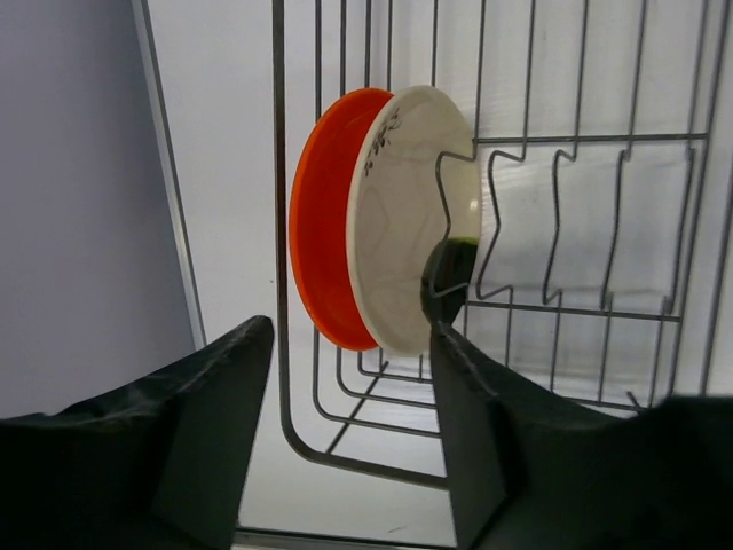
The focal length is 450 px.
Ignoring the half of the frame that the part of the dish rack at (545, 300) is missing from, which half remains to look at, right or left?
Right
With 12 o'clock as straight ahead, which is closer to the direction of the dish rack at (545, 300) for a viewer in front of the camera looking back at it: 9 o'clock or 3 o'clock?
9 o'clock
